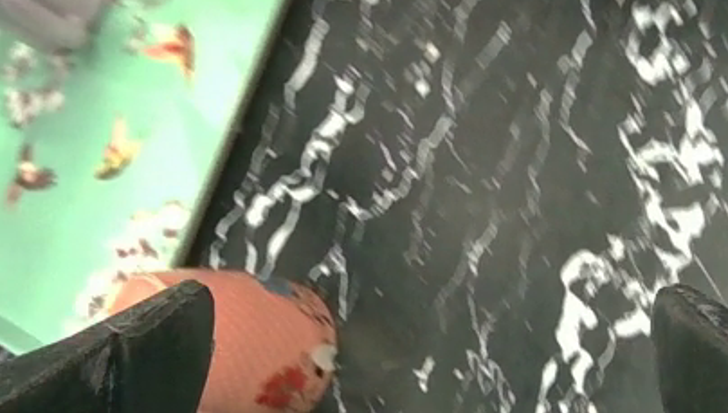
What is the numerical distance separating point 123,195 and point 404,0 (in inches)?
9.48

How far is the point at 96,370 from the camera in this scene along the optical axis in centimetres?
10.8

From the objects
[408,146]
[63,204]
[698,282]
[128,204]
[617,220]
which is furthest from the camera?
[63,204]

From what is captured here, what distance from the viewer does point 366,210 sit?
454mm

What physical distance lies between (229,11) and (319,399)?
27.9 centimetres

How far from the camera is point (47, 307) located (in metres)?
0.581

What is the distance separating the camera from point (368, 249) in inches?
17.53

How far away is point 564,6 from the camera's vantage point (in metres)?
0.414

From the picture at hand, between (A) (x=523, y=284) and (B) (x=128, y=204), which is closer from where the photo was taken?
(A) (x=523, y=284)

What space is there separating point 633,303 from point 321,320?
17.1cm

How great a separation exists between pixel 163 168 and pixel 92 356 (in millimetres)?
458

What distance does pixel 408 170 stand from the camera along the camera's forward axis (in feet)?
1.458

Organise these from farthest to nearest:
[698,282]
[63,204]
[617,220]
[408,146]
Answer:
[63,204] > [408,146] > [617,220] > [698,282]

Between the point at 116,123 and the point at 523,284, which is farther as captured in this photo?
the point at 116,123

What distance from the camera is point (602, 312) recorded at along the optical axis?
1.177 feet

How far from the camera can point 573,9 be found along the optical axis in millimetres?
411

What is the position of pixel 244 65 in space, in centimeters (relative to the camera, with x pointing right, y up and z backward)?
(-7.8, 9.3, -53.6)

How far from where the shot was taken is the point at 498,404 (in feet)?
1.236

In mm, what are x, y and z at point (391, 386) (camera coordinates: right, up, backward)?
(16, -95, -414)

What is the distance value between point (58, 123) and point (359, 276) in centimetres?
31.6

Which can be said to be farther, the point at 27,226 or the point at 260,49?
the point at 27,226

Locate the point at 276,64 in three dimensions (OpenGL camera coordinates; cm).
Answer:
(-5.5, 9.4, -52.7)

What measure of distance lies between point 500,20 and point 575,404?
215 mm
